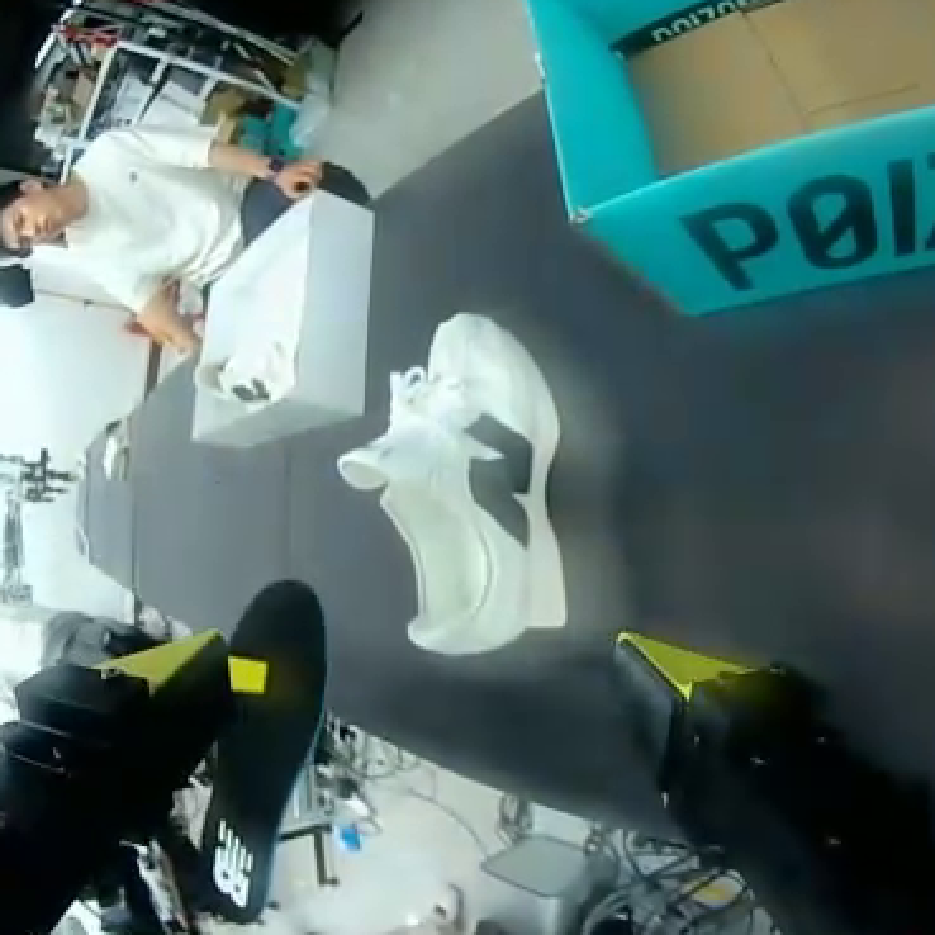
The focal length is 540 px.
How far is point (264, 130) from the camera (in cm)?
278.3
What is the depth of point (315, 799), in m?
1.86
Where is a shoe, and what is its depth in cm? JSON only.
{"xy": [470, 482], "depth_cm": 38.4}
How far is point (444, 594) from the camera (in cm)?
39.2
